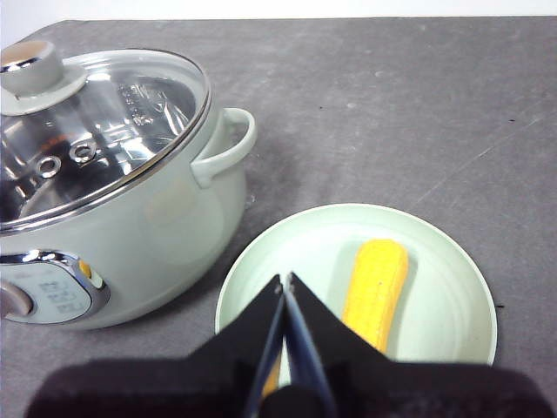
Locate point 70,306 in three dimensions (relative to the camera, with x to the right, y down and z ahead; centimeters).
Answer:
(-14.3, 6.6, 26.3)

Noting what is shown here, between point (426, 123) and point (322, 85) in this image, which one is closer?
point (426, 123)

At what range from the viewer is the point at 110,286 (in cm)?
26.9

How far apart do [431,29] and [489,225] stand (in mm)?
404

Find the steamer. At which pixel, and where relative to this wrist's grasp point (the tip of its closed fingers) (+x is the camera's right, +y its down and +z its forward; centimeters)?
(149, 226), offset (-9.1, -1.3, 13.0)

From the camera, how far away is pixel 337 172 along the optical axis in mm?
421

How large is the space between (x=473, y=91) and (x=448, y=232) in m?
0.230

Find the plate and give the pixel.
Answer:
(435, 314)

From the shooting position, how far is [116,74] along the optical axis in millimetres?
373

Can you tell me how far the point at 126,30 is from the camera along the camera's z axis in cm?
82.4

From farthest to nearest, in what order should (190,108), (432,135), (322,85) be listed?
(322,85), (432,135), (190,108)

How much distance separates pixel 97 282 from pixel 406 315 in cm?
22.0

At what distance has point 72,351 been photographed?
322mm

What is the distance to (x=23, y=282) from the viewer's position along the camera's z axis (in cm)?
24.5

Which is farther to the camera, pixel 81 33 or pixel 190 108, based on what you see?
pixel 81 33

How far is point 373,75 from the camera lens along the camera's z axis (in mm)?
547

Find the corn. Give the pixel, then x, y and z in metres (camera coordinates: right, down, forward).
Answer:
(376,292), at (0.063, 0.059, 0.273)

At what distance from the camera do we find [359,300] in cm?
27.0

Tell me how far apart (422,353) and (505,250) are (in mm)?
119

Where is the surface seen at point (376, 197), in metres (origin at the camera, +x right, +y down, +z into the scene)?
(0.090, -0.011, 0.388)
